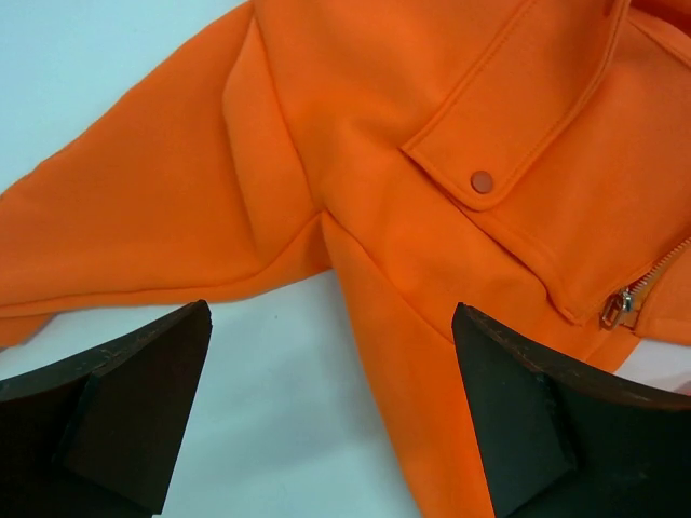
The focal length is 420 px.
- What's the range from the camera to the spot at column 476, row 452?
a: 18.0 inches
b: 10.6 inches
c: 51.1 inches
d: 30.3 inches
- b
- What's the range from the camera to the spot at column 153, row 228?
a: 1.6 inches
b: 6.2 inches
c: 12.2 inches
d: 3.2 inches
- c
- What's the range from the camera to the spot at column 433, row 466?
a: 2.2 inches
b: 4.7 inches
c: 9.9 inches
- c
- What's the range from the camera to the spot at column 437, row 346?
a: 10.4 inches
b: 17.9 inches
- a
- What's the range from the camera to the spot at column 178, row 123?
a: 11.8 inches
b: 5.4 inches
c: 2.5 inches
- a
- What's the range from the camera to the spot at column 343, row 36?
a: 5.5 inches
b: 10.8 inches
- b
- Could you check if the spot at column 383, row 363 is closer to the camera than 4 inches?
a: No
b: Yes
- a
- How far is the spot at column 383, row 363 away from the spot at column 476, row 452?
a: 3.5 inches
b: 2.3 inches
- a
